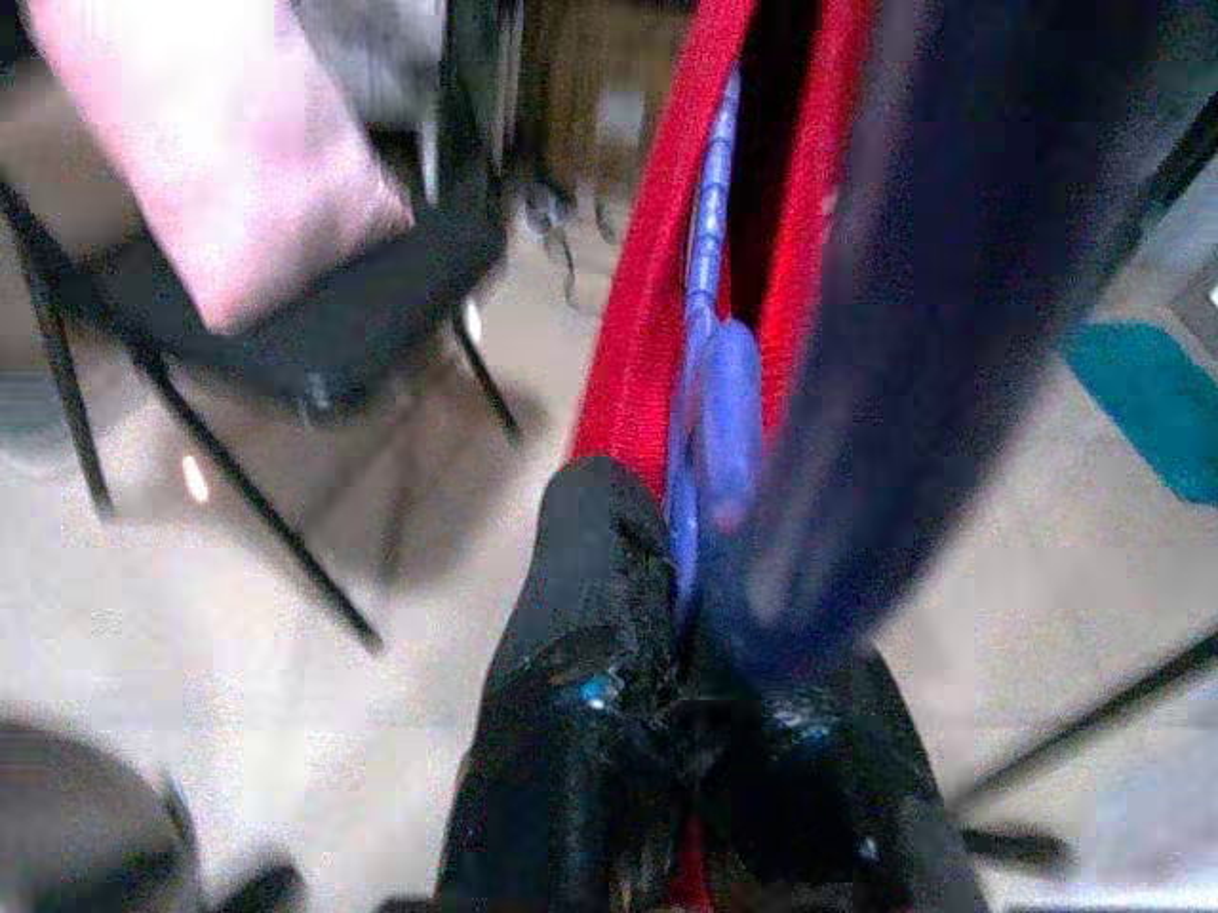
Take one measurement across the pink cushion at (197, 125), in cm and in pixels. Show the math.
Actual size ≈ 21.5 cm
Endpoints: (121, 172), (313, 56)
Apparent size = sqrt((313 - 121)^2 + (172 - 56)^2) = 224 px
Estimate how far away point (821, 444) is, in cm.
6.4
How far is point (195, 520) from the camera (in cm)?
101.0
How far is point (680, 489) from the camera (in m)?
0.08
